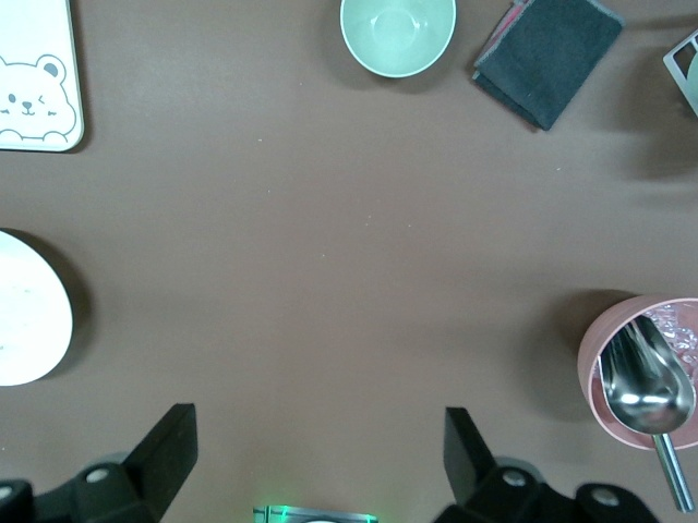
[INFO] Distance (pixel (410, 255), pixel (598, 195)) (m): 0.24
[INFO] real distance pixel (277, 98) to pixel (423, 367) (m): 0.40
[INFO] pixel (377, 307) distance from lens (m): 0.56
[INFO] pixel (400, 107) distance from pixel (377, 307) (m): 0.25
